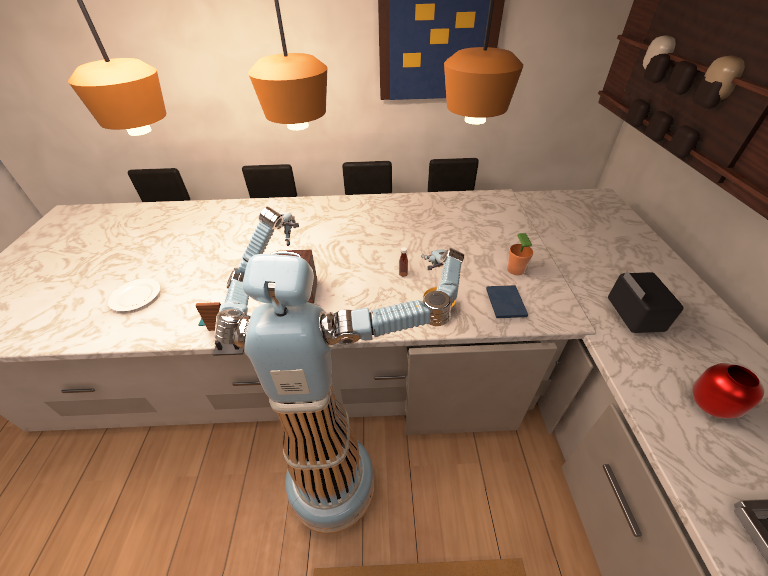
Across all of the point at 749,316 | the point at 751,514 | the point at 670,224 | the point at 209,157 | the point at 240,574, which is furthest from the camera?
the point at 209,157

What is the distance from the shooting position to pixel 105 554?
1925 mm

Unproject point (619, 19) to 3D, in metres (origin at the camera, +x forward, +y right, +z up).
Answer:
(2.619, 1.665, 1.898)

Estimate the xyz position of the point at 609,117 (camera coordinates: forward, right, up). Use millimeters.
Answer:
(3079, 1874, 1417)

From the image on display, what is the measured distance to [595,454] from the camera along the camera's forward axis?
5.877 ft

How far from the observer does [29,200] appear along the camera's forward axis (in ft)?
11.238

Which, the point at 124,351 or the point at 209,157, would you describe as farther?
the point at 209,157

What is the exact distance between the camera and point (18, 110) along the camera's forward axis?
2.878 meters

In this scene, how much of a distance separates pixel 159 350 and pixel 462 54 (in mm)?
1919

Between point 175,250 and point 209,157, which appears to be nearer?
point 175,250

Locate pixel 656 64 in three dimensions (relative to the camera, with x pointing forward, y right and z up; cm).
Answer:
(184.4, 135.6, 111.3)

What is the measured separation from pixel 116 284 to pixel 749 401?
2987mm

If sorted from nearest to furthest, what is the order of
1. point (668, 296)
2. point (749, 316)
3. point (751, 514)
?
point (751, 514)
point (668, 296)
point (749, 316)

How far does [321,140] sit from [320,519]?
272.1cm

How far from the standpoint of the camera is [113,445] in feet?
7.699

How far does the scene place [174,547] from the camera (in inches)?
76.45

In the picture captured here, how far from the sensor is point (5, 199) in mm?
3203

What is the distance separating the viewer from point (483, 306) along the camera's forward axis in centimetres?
193.0

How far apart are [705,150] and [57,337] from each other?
3.181m

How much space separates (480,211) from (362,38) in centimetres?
149.4

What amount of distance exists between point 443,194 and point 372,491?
6.679ft

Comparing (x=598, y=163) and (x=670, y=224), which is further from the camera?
(x=598, y=163)

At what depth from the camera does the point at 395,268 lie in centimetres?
216.8
